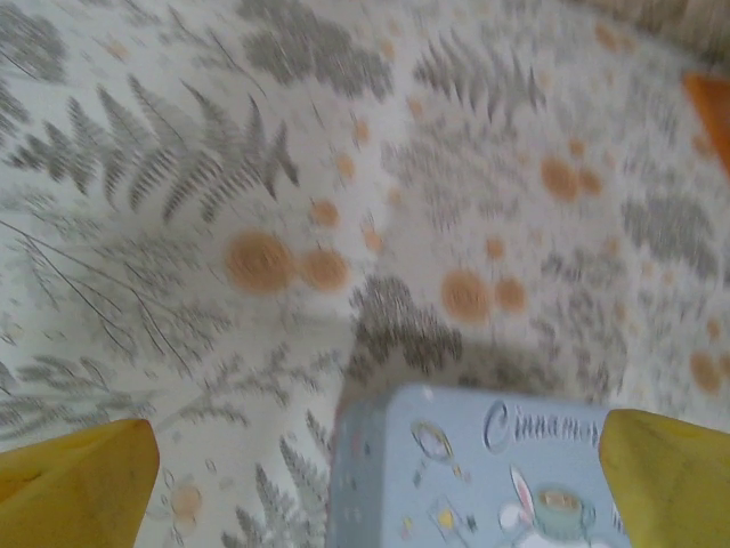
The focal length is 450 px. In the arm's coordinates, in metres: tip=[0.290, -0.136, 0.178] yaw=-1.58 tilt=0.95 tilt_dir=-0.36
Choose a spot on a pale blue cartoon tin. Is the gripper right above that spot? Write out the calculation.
Pale blue cartoon tin: at (439, 467)
Going straight down, the gripper lands at: (243, 459)
Offset right in the picture ≈ 0.069 m
Offset up in the picture ≈ -0.005 m
Picture right, in the arm's axes = (cos(yaw), sin(yaw)) = (cos(-1.58), sin(-1.58)) = (-0.009, -1.000)
Picture up, in the arm's axes = (-sin(yaw), cos(yaw)) = (1.000, -0.009)
Move = offset right · picture right + offset up · picture up = 0.069 · (-0.009, -1.000) + (-0.005) · (1.000, -0.009) = (-0.006, -0.069) m
Target = tip + move = (0.290, -0.136) + (-0.006, -0.069) = (0.284, -0.205) m
Length of the move = √((-0.006)² + (-0.069)²) = 0.069 m
Lined up (within 0.02 m)? 0.069 ≥ 0.02, so no
